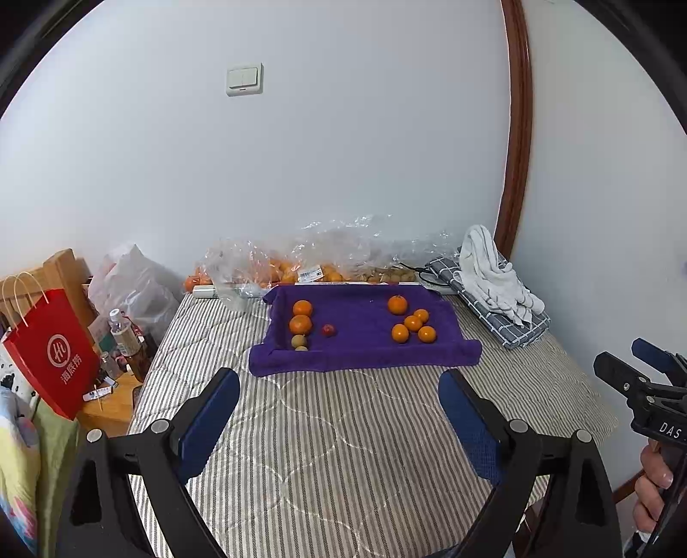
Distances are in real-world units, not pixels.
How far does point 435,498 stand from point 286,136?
73.9 centimetres

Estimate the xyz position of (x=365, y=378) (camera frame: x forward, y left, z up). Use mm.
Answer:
(411, -43, -131)

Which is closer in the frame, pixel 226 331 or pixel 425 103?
pixel 226 331

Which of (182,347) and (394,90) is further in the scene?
(394,90)

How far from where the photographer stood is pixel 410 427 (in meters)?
0.330

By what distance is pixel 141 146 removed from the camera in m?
0.457

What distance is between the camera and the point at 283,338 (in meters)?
0.462

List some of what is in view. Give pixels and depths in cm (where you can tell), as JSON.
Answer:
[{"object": "small red fruit", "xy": [329, 330], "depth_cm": 47.8}, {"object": "purple towel", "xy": [361, 344]}, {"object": "red paper bag", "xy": [52, 352]}]

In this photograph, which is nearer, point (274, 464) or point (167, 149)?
point (274, 464)

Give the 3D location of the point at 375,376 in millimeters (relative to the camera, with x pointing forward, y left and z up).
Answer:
(416, -59, -129)

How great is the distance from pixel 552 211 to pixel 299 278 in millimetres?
740

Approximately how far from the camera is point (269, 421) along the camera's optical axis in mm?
330

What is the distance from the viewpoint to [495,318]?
1.663ft

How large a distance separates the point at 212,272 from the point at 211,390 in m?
0.535

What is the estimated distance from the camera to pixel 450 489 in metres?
0.241

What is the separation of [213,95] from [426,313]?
711 mm

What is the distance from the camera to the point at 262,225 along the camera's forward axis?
64.6 cm

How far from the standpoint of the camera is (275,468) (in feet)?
0.879
